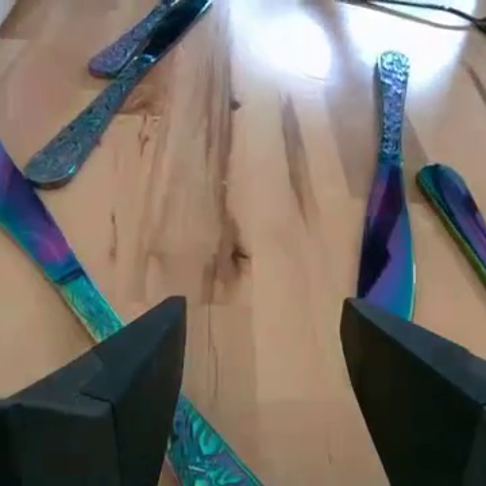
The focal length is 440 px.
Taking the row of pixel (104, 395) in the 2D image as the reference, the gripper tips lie above it.
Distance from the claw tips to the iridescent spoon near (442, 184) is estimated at 0.129 m.
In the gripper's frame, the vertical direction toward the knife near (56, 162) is up.
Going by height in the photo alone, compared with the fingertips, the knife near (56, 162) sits higher.
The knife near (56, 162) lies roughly 0.129 m from the fingertips.
